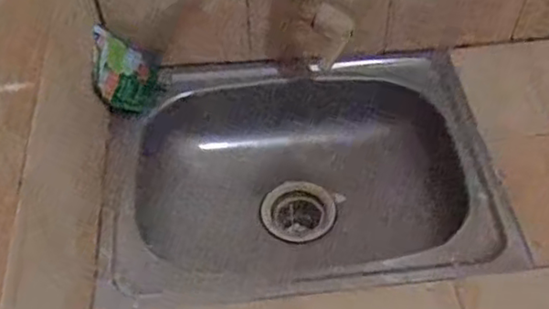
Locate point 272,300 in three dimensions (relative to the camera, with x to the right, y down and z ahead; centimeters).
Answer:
(-0.2, 16.1, 72.5)

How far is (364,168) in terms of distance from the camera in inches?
37.88

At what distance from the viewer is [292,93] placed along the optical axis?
3.156 feet

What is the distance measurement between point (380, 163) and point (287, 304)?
316mm

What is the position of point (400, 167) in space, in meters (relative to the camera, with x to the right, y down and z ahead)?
(0.184, 0.019, 0.955)

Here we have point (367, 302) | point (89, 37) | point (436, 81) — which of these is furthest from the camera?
point (436, 81)

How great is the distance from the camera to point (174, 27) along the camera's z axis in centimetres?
92.5

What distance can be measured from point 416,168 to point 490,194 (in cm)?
16.3

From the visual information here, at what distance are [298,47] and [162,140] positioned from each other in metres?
0.237

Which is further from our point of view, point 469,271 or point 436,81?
point 436,81

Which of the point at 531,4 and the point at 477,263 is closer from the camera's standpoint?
the point at 477,263

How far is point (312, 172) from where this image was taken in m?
0.974

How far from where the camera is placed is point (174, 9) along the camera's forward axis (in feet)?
2.981

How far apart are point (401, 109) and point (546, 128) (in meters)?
0.200

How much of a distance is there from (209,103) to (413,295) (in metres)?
0.417

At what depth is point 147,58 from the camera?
940mm

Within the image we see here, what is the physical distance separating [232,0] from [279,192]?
280mm

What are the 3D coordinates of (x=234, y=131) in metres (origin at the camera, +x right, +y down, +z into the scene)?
(-0.058, -0.034, 0.975)

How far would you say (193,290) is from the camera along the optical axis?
2.435 feet

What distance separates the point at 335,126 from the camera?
0.964 metres

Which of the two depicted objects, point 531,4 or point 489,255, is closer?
point 489,255

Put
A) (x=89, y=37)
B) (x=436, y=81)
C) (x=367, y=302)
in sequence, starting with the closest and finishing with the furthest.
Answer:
(x=367, y=302), (x=89, y=37), (x=436, y=81)

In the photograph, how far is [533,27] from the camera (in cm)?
94.8
